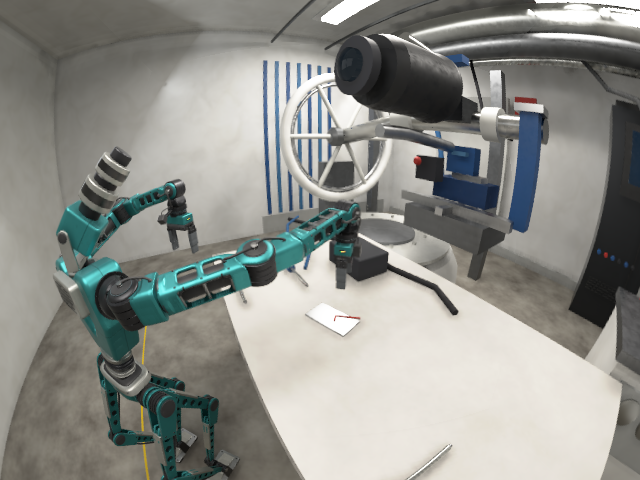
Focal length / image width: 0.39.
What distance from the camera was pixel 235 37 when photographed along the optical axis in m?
2.592

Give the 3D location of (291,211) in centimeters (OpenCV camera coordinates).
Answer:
(-46.3, -46.3, 401.4)

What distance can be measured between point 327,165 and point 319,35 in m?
2.364

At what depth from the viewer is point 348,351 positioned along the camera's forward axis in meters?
0.722

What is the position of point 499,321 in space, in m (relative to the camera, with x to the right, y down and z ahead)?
(0.710, 0.322, 0.772)

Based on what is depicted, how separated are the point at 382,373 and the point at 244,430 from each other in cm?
99.7

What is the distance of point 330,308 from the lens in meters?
0.918

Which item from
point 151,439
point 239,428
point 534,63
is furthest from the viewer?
point 534,63

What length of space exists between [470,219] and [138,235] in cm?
387.7

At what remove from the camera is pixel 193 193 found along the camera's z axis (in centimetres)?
315.9

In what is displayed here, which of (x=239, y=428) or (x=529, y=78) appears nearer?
(x=239, y=428)

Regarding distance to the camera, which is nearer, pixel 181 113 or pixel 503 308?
pixel 503 308

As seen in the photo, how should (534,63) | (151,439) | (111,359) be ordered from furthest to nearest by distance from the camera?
(534,63) > (151,439) > (111,359)

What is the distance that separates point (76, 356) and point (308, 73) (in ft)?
14.989

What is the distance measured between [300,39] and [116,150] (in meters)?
3.939

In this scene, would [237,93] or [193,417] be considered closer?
[193,417]

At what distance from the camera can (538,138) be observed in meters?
0.987

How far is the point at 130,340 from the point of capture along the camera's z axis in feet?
1.697

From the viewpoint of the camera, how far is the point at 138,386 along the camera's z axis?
1.666 ft

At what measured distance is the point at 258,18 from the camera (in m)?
2.283

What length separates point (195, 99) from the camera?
2.711 metres

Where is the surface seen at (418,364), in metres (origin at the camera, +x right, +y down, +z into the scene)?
(0.297, 0.376, 0.648)

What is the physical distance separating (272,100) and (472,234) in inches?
126.71
